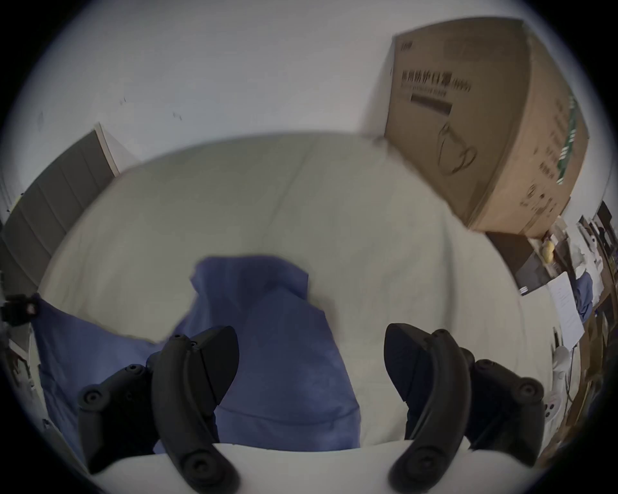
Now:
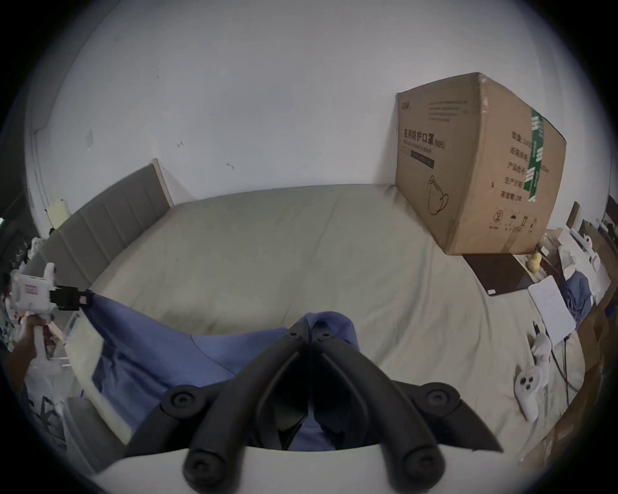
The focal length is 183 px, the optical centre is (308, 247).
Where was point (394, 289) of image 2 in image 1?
[414, 292]
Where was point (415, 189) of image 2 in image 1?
[416, 142]
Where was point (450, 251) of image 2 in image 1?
[473, 227]
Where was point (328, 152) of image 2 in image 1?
[301, 92]
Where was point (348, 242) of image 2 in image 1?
[329, 204]
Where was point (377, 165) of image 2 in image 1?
[363, 112]
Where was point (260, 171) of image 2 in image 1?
[212, 119]
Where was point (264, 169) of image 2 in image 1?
[218, 116]
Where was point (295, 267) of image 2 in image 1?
[238, 250]
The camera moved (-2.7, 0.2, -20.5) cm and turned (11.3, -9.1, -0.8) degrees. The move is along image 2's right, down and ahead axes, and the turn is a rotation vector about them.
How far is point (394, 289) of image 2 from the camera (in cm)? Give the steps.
Same point in image 1: (414, 292)
Lens distortion: too large to triangulate
Depth by eye ~ 36.7 cm
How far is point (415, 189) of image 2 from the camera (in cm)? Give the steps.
Same point in image 1: (416, 142)
Lens distortion: too large to triangulate
Depth by eye ~ 64.9 cm
